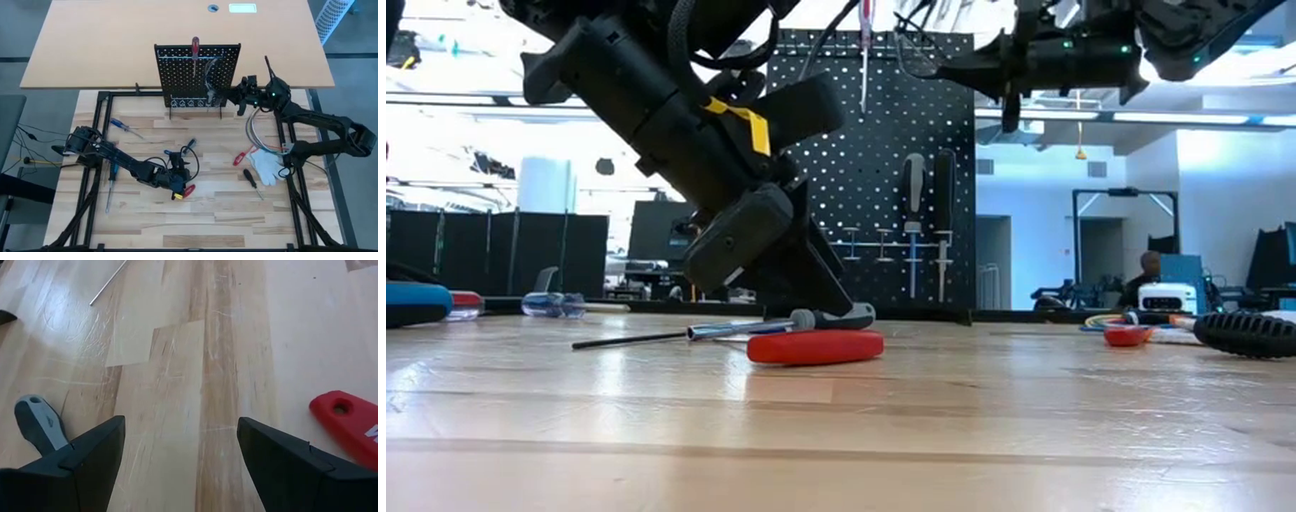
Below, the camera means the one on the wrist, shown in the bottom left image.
I want to touch the red handle at (348, 424). How should I move, in my own frame? A rough figure will do. Answer: right 3 inches, up 0 inches, back 0 inches
Figure out whether the grey handle at (41, 424) lies left or right of the hand. Answer: left
Along the gripper's pointing direction, would the grey handle at (41, 424) lie beyond a 4 inches advance? Answer yes or no. Answer: no
